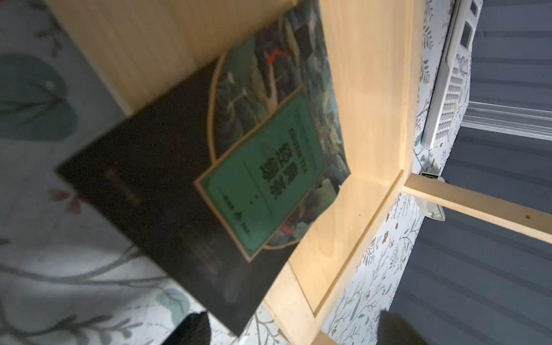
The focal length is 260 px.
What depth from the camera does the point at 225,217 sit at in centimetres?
8.1

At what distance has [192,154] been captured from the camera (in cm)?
7.0

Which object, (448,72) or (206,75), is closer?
(206,75)

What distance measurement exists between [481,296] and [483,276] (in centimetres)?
3.4

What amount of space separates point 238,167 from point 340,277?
0.136 m

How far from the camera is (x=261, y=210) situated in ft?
0.304

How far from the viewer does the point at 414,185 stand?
23.7cm

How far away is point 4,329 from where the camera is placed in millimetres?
74

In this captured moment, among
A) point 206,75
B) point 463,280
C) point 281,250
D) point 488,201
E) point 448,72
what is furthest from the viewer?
point 463,280

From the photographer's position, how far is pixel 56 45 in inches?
2.66

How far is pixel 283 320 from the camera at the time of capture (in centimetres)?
13.5

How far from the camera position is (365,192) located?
0.186 m

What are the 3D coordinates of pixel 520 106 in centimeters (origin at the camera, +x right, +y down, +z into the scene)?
(49.0, -12.3, 49.5)

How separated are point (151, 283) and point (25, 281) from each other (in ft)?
0.122

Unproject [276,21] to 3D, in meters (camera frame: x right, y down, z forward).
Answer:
(0.000, -0.044, 0.081)

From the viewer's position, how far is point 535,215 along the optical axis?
18.5 cm

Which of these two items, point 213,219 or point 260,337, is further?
point 260,337

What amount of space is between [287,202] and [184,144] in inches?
1.89

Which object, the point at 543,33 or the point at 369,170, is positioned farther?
the point at 543,33

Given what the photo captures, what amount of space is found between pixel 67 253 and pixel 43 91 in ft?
0.143

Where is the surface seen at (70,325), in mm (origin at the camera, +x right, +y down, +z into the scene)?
(-66, 46, 86)

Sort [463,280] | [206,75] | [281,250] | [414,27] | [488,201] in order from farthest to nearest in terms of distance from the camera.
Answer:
[463,280], [488,201], [414,27], [281,250], [206,75]

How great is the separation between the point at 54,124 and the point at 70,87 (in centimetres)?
1.0
